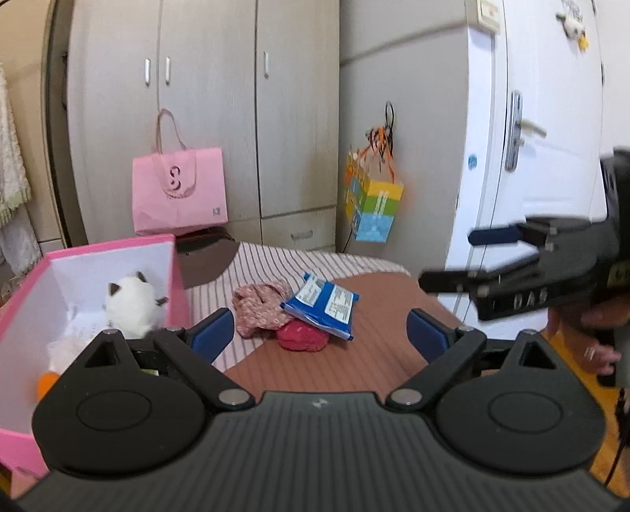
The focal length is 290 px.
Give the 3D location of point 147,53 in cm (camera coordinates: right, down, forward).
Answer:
(-57.3, -63.6, 71.2)

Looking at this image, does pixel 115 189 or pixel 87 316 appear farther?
pixel 115 189

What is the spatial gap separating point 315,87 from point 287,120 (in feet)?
0.581

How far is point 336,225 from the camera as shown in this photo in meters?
1.333

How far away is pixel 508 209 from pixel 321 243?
822mm

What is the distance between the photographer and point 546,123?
0.647 meters

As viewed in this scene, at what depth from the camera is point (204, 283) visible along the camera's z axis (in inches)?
18.38

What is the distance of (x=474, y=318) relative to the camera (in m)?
0.853

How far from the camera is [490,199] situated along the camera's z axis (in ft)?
2.232

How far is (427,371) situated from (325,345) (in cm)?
26.9

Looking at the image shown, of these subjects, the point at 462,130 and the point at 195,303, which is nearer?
the point at 195,303

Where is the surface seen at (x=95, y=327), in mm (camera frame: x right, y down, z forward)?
(-309, 118, 310)

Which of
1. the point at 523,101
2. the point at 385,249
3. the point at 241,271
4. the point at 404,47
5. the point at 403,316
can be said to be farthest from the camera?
the point at 385,249

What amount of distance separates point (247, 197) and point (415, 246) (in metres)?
0.636

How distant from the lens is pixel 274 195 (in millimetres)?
1138

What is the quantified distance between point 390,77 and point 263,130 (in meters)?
0.490

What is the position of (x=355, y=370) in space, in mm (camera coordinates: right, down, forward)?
(41, 139, 298)

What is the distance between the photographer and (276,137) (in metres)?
1.048

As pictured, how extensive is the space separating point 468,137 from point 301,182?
715 millimetres

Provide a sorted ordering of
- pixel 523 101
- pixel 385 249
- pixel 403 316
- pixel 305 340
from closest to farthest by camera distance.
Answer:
pixel 305 340, pixel 403 316, pixel 523 101, pixel 385 249

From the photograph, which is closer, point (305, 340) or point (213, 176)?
point (305, 340)

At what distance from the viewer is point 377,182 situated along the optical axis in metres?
0.792

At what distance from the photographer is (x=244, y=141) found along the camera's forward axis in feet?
3.285
